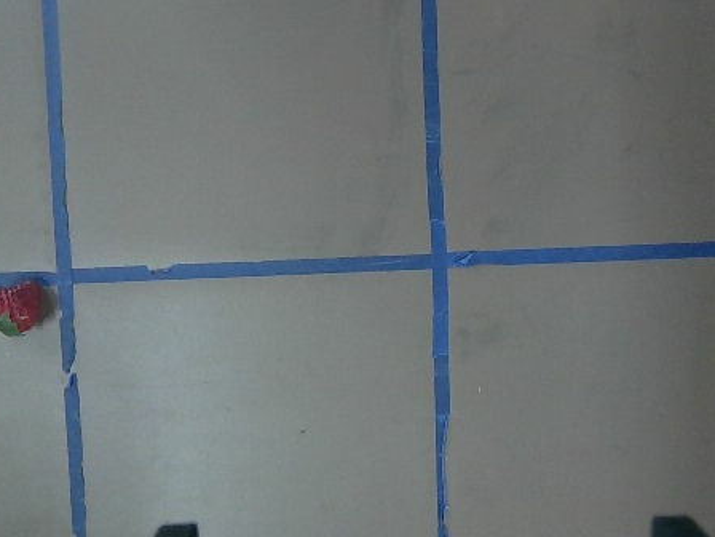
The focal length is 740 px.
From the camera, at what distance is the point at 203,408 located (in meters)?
0.487

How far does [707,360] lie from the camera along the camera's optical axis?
1.575 ft

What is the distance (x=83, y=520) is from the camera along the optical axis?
49.2cm

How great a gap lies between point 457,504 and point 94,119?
1.127ft

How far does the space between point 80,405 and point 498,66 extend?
349 millimetres

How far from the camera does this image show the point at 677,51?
469 mm

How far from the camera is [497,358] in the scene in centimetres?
48.2

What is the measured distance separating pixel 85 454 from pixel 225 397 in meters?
0.101

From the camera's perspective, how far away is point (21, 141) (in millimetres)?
478

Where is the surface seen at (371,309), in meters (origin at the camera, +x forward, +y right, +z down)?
(0.482, 0.009, 0.026)

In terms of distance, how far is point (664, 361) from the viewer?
481mm

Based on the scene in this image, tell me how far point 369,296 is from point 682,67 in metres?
0.247

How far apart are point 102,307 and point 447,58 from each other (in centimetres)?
27.4

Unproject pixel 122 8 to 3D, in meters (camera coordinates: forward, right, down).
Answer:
(0.473, -0.150, -0.165)

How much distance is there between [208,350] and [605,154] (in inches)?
11.27

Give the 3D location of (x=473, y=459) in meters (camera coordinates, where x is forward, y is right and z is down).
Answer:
(0.486, 0.076, 0.125)

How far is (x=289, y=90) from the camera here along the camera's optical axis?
474 millimetres

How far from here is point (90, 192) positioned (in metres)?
0.480
